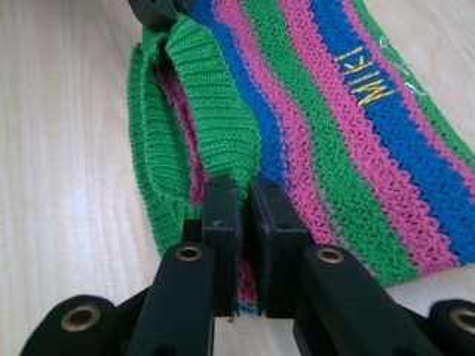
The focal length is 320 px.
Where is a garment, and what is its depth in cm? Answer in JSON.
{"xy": [272, 95], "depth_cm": 12.9}
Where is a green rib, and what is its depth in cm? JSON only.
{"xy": [374, 241], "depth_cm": 9.3}
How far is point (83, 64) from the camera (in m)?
0.19
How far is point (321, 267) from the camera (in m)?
0.07
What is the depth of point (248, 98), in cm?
13.0
